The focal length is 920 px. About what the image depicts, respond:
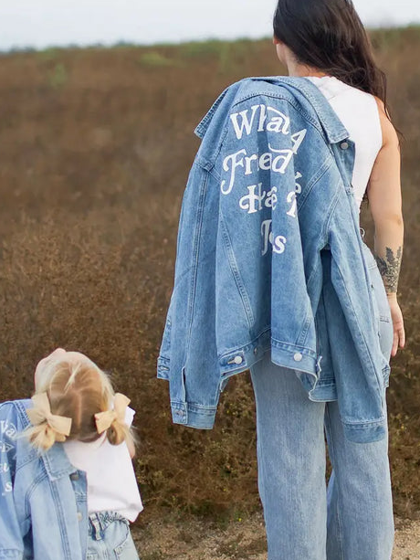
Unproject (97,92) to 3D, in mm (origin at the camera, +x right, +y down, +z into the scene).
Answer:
(-1571, -2600, 12970)

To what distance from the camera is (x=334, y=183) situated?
252 cm

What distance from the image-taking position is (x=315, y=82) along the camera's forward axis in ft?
8.49

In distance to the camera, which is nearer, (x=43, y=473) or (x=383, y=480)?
(x=43, y=473)

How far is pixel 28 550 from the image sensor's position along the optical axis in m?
2.41

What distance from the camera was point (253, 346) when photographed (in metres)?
2.59

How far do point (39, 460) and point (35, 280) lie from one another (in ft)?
6.67

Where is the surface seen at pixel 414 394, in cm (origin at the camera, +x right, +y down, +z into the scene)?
(101, 57, 457)

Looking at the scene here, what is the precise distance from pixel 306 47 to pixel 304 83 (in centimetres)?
12

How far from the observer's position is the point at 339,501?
287cm

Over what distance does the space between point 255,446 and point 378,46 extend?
9092mm

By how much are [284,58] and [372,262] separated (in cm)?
64

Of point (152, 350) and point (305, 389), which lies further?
point (152, 350)

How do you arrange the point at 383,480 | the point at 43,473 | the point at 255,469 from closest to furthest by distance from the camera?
1. the point at 43,473
2. the point at 383,480
3. the point at 255,469

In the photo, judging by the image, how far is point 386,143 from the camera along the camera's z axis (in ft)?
8.89

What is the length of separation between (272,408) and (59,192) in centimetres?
699

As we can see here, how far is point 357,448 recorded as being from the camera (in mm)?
2744

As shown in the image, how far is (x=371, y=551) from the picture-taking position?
283 cm

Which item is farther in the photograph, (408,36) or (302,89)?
(408,36)

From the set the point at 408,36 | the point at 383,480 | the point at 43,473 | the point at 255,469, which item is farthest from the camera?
the point at 408,36

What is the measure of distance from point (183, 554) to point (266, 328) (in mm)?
1419

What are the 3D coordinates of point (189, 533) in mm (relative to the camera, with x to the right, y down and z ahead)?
(-85, 1047, 3769)

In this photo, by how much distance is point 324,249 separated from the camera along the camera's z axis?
257 centimetres
